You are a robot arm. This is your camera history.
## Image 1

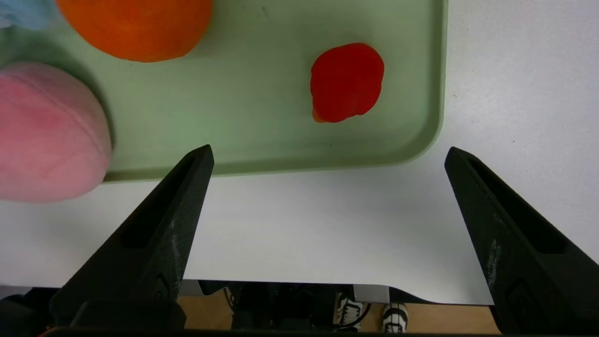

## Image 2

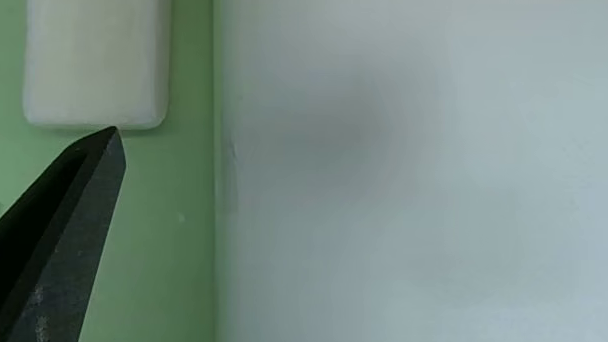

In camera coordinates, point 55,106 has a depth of 27.6cm.
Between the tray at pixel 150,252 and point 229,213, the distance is 4.0cm.
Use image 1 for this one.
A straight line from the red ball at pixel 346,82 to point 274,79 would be 6.2cm long.
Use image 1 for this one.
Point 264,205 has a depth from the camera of 27.7cm.
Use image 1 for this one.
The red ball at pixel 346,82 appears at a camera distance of 18.2cm.
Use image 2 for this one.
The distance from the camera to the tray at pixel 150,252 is 29.5cm.
